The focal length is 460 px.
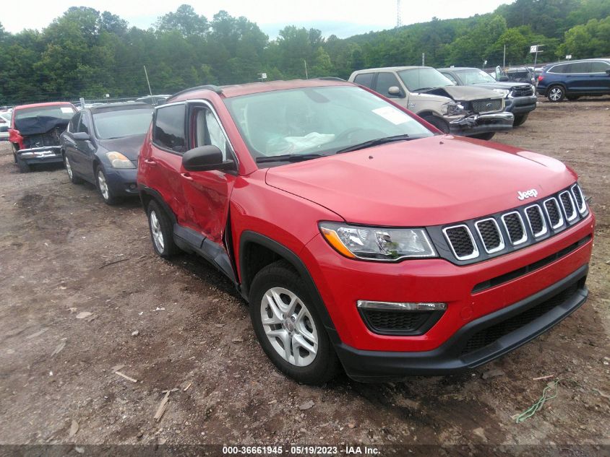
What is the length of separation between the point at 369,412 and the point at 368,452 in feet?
0.88

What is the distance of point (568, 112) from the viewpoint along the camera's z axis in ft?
51.4

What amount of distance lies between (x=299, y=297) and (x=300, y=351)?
44cm

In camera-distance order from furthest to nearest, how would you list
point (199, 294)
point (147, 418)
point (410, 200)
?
point (199, 294) > point (147, 418) > point (410, 200)

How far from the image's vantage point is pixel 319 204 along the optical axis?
91.4 inches

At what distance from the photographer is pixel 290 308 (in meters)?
2.63

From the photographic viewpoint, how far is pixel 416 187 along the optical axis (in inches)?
92.1

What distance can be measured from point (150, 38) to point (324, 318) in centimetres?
8531

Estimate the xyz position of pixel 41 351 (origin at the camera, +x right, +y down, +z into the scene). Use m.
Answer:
(-2.00, 0.94, 3.48)

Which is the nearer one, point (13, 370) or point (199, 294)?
point (13, 370)

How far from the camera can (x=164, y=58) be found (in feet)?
215

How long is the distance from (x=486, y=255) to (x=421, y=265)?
12.5 inches

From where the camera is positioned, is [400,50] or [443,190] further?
[400,50]

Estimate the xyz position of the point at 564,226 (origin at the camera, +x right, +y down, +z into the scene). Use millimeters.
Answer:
(1395, -12, 2468)

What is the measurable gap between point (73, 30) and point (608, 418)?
78500 mm

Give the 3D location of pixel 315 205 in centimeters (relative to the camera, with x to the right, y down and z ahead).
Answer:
(5, -12, 233)

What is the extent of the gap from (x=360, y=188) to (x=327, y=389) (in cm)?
123

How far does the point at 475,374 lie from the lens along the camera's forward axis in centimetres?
278

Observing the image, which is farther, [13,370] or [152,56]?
[152,56]

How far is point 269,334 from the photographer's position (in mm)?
2869

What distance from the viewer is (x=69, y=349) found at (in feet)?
11.4

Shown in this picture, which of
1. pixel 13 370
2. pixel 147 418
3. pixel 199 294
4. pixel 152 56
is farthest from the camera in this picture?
pixel 152 56

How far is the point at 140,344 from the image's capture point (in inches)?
137
